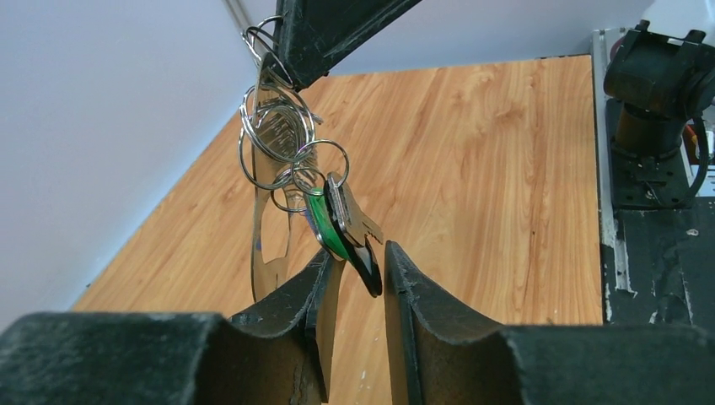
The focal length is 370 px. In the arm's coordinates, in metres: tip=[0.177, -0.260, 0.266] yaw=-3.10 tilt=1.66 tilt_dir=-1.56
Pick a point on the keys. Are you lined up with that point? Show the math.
Keys: pixel (337, 215)
Spot straight below the gripper: (360, 248)
Offset right in the image: about -0.002 m
Offset up in the image: about 0.001 m
Image right, in the arm's axes = (cos(yaw), sin(yaw)) = (cos(-3.10), sin(-3.10)) = (-0.999, -0.042)
Image up, in the arm's axes = (-sin(yaw), cos(yaw)) = (0.042, -0.999)
Move = offset right * image right + offset up * image up = -0.002 * (-0.999, -0.042) + 0.001 * (0.042, -0.999) = (0.002, -0.001) m
Goal = tip + move = (0.177, -0.260) + (0.002, -0.001) = (0.179, -0.261) m
Distance to move = sqrt(0.002^2 + (-0.001)^2) = 0.002 m
Lined up (within 0.02 m)? 0.002 < 0.02, so yes
